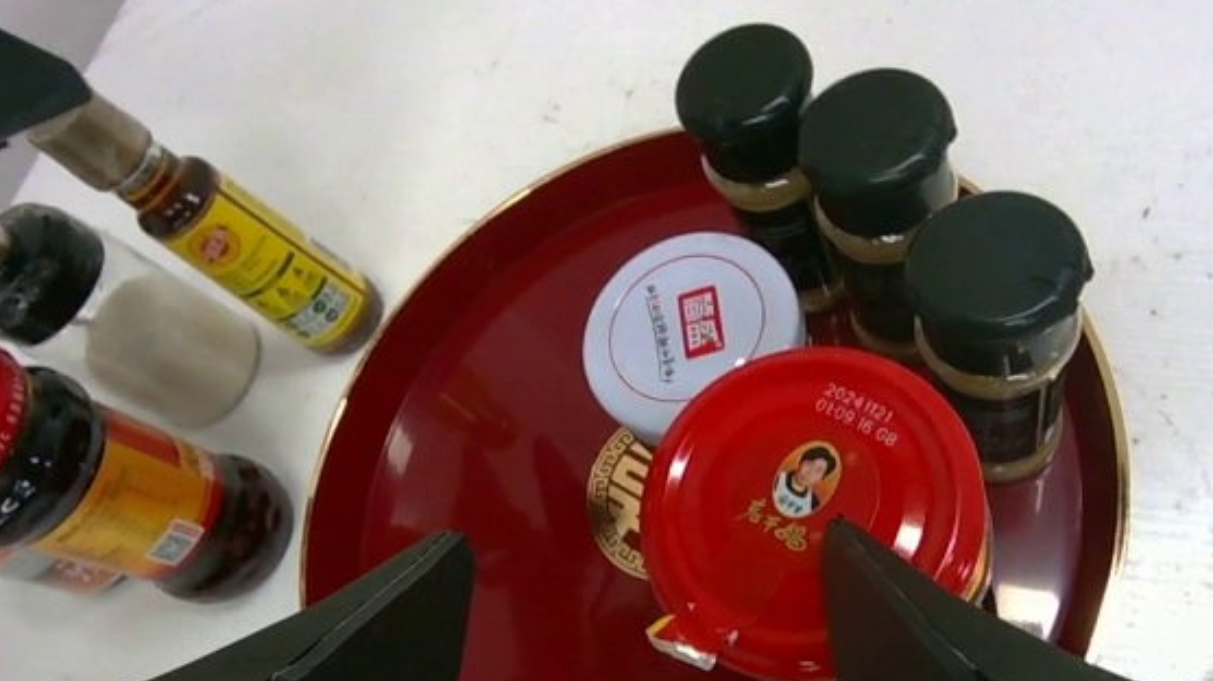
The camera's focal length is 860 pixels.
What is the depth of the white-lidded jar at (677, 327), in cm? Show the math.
Actual span ≈ 6.0 cm
Edges: (589, 387), (773, 263)
Span in the image = √((773 - 589)² + (387 - 263)²) = 222 px
Depth = focal length · actual span / span in the image = 860 · 6.0 / 222 = 23.2 cm
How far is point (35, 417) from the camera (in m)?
0.281
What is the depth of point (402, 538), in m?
0.359
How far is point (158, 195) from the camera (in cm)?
31.7
